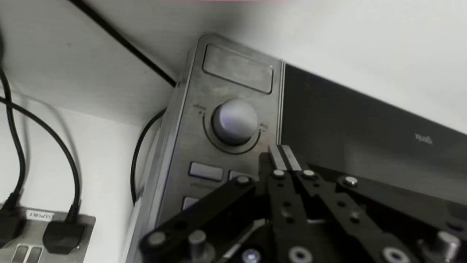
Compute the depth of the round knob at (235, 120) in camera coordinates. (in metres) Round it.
0.17 m
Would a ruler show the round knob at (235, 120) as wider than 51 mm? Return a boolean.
False
